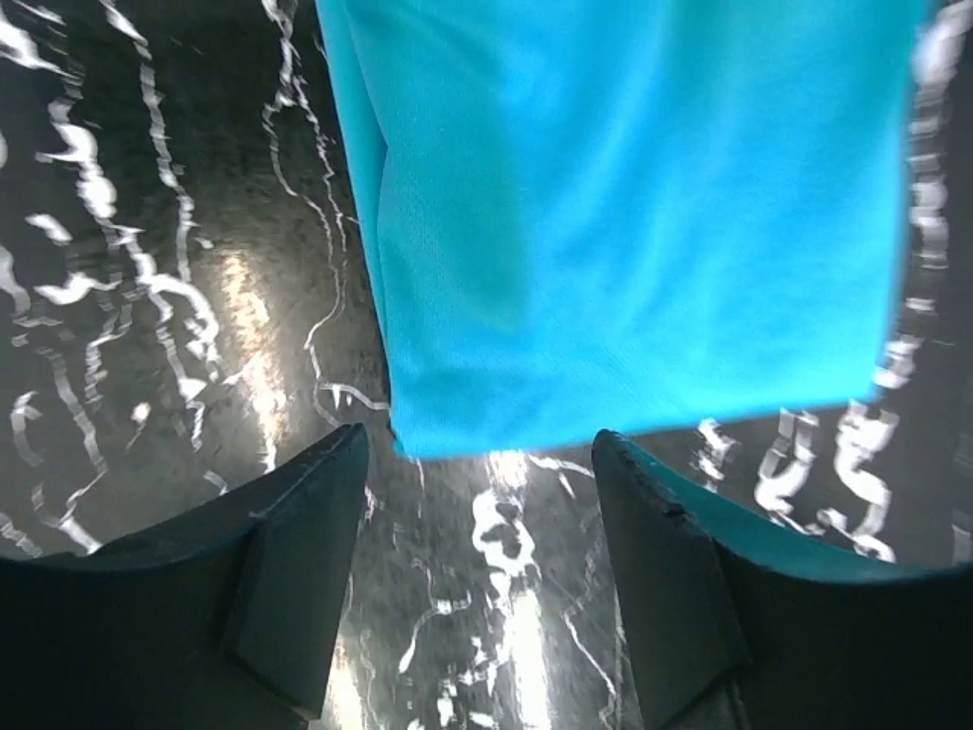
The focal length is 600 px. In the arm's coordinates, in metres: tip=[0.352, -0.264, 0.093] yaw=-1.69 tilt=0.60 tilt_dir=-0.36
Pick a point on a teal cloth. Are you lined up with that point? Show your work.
Teal cloth: at (633, 206)
Going straight down, the gripper lands at: (453, 374)
Error right in the image ≈ 0.057 m
Error up in the image ≈ 0.058 m
Image right, in the arm's axes = (cos(yaw), sin(yaw)) = (cos(-1.69), sin(-1.69)) = (-0.119, -0.993)
Image up, in the arm's axes = (-sin(yaw), cos(yaw)) = (0.993, -0.119)
Move = error right × image right + error up × image up = 0.057 × (-0.119, -0.993) + 0.058 × (0.993, -0.119) = (0.051, -0.064) m
Goal = tip + move = (0.352, -0.264) + (0.051, -0.064) = (0.403, -0.328) m
Distance to move = √(0.051² + (-0.064)²) = 0.082 m
Lined up (within 0.02 m)? 0.082 ≥ 0.02, so no
